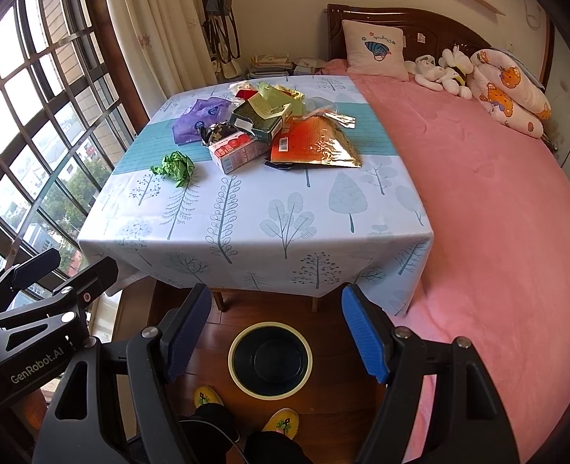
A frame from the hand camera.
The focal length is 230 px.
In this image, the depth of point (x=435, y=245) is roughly 42 cm.
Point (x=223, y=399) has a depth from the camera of 66 cm.
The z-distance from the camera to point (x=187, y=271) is 35 cm.
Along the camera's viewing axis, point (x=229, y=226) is 32 cm out.
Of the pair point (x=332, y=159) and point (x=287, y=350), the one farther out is point (x=287, y=350).
